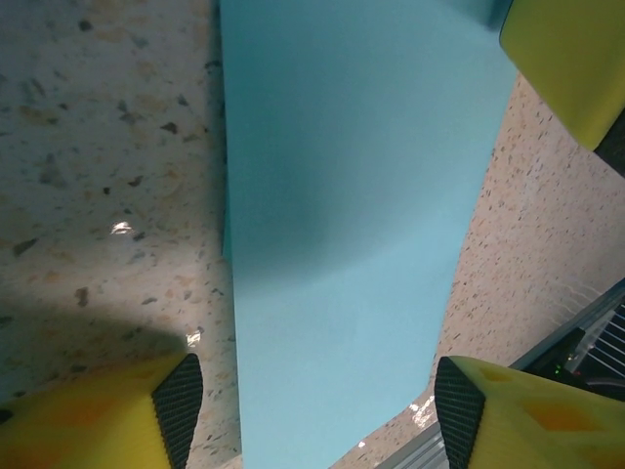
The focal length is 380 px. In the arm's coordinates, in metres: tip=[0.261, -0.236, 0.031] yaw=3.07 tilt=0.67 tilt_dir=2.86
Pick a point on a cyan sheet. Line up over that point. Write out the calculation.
Cyan sheet: at (365, 105)
Spot straight below the gripper: (272, 322)
Gap right in the picture ≈ 0.029 m
Gap up in the picture ≈ 0.055 m
Picture right, in the arm's axes = (cos(yaw), sin(yaw)) = (cos(3.07), sin(3.07)) = (-0.997, 0.072)
Picture up, in the arm's axes = (-sin(yaw), cos(yaw)) = (-0.072, -0.997)
Move = gap right × picture right + gap up × picture up = 0.029 × (-0.997, 0.072) + 0.055 × (-0.072, -0.997) = (-0.033, -0.053) m
Target = tip + move = (0.261, -0.236) + (-0.033, -0.053) = (0.228, -0.289) m
Length of the move = √((-0.033)² + (-0.053)²) = 0.062 m
Lined up to begin with (within 0.02 m)? 0.062 ≥ 0.02, so no
